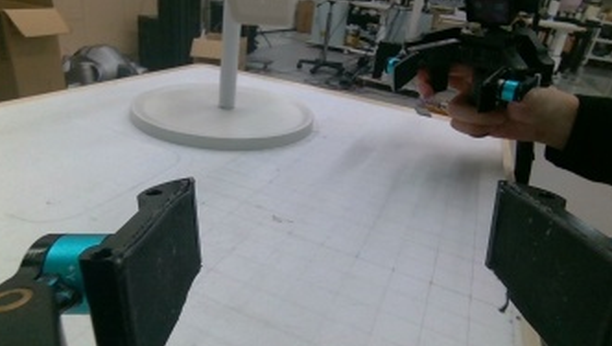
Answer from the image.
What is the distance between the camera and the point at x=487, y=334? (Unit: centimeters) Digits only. 21.2
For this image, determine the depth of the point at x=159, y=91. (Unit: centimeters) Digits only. 49.7
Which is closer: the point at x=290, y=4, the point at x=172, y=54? point at x=290, y=4
